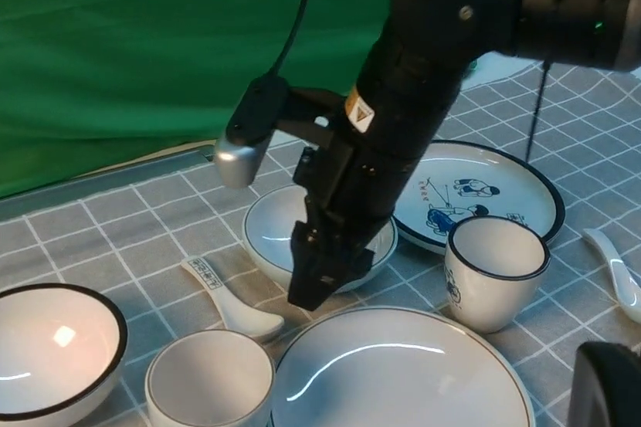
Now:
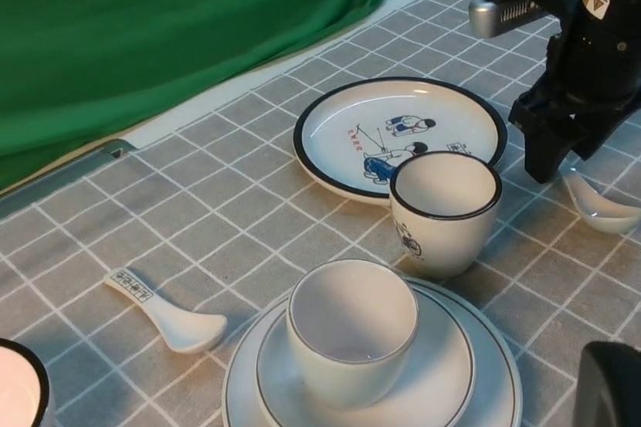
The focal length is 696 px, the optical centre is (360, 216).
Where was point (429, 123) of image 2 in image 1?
[494, 190]
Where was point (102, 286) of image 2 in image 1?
[178, 268]
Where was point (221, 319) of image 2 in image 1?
[277, 319]
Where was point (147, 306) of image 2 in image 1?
[215, 294]
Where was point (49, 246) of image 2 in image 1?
[138, 224]
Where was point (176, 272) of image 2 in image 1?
[244, 270]
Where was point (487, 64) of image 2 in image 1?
[557, 149]
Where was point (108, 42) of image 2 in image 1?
[227, 60]
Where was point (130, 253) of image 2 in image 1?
[207, 246]
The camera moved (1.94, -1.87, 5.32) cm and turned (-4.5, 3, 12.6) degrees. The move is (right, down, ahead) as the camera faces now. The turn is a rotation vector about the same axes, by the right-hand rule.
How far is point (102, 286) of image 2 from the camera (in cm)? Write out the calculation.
Match in image 1: (178, 268)
Lens distortion: small
Without the rotation = (178, 268) rotated by (4.5, -3, -12.6) degrees = (150, 257)
Disparity in x = 150 - 102 = 48 px
Pixels from centre = 150 - 360 = -210 px
Depth = (focal length × move right - pixels from centre × move ahead) / disparity = (696 × 1.94 - (-210) × 5.32) / 48 = (1350.24 - (-1117.2)) / 48 = 2467.44 / 48 = 51.4 cm
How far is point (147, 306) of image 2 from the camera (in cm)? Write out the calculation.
Match in image 1: (215, 294)
Lens distortion: small
Without the rotation = (215, 294) rotated by (4.5, -3, -12.6) degrees = (193, 274)
Disparity in x = 193 - 147 = 46 px
Pixels from centre = 193 - 360 = -167 px
Depth = (focal length × move right - pixels from centre × move ahead) / disparity = (696 × 1.94 - (-167) × 5.32) / 46 = (1350.24 - (-888.44)) / 46 = 2238.68 / 46 = 48.7 cm
